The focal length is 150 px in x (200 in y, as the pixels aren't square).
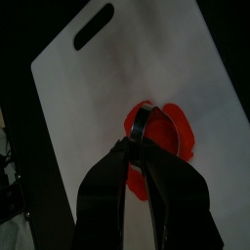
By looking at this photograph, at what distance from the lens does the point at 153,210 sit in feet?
0.345

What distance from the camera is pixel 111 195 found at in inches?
2.80

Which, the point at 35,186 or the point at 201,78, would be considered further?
the point at 35,186

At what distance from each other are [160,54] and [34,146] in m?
0.256

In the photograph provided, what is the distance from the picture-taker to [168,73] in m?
0.208

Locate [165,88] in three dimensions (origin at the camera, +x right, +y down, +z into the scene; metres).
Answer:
(0.054, -0.037, 0.208)

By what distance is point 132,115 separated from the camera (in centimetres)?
22.0

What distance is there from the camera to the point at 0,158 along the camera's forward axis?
0.301 meters

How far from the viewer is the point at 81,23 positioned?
0.259 m

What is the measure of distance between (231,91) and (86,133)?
207 millimetres

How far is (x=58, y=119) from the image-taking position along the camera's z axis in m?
0.269

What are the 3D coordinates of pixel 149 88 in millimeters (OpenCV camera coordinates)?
(34, -38, 216)

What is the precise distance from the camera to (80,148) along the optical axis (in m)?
0.252

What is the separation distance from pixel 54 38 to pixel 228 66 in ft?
0.923

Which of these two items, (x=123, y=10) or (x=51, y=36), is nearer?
(x=123, y=10)

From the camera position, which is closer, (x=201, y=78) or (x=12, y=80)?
(x=201, y=78)

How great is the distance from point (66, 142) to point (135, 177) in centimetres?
12.7
